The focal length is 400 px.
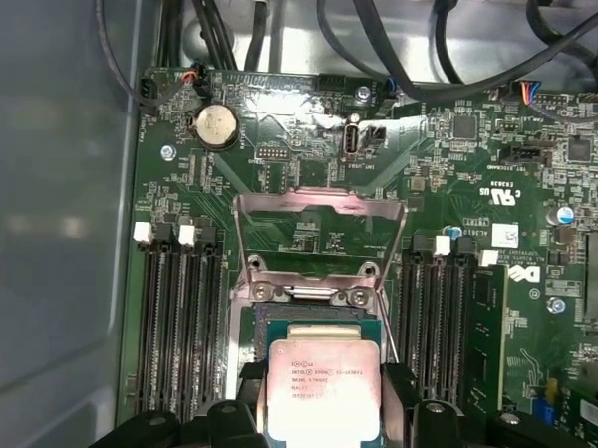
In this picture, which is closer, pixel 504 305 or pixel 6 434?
pixel 6 434

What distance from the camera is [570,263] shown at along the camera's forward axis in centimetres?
19.3

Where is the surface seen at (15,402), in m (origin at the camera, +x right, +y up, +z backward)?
(-0.092, -0.058, -0.126)

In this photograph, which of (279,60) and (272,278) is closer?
(272,278)

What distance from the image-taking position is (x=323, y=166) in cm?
19.7

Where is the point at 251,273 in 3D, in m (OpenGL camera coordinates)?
(-0.023, -0.024, -0.192)

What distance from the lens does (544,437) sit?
3.64 inches

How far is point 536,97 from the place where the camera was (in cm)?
19.8

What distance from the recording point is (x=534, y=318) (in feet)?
0.630

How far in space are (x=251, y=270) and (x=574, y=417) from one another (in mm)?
156

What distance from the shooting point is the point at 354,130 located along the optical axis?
0.605 ft

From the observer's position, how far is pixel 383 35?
0.494 ft

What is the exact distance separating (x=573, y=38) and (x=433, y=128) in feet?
0.242

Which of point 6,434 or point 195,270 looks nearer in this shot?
point 6,434

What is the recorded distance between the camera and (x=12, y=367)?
12.4 centimetres

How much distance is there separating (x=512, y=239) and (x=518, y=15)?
12.5cm

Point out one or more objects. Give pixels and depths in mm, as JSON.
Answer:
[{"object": "cpu", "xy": [320, 405], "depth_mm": 144}, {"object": "open socket", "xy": [318, 307], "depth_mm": 186}, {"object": "motherboard", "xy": [481, 153], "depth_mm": 196}]

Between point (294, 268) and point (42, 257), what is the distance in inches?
4.14
